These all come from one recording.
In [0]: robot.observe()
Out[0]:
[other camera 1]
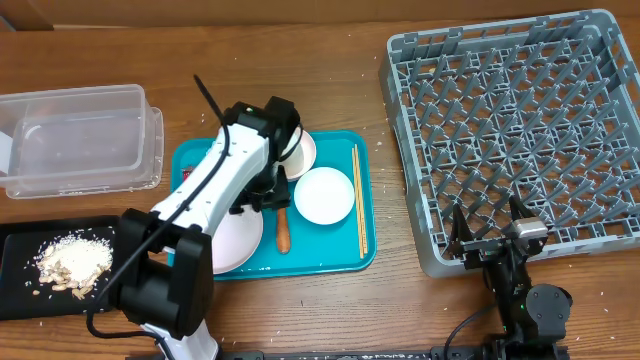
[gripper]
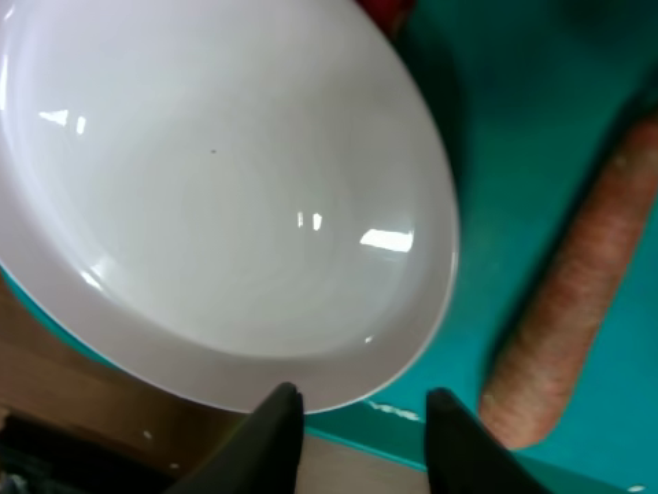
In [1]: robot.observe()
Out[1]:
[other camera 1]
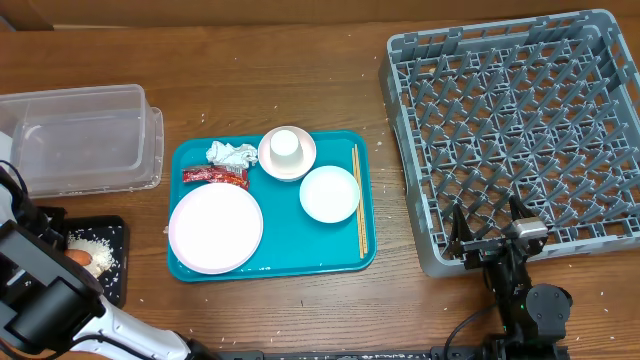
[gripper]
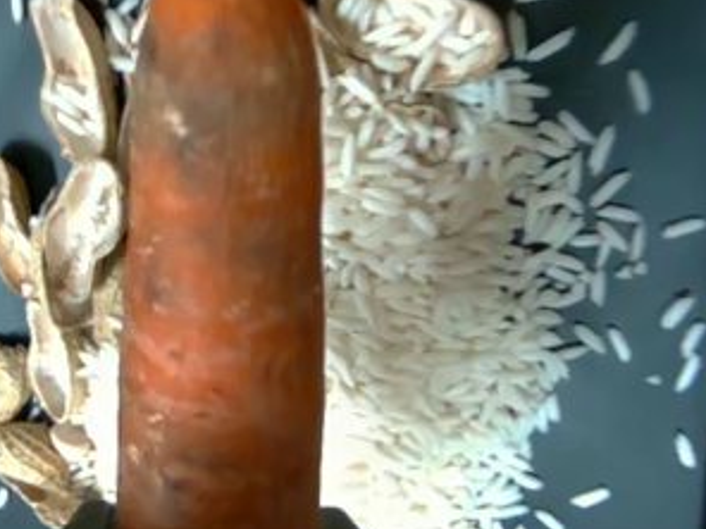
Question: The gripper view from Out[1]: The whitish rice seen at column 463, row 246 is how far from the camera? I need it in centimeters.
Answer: ~13.1 cm

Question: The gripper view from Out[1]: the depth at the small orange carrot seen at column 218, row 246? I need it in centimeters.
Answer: ~6.4 cm

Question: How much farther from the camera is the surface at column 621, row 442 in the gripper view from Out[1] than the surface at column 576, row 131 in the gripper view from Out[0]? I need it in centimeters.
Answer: 2.2 cm

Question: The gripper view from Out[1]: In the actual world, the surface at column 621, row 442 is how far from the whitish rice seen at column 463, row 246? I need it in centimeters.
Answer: ~4.4 cm

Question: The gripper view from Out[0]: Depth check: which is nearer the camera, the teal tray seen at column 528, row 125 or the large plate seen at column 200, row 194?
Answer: the teal tray

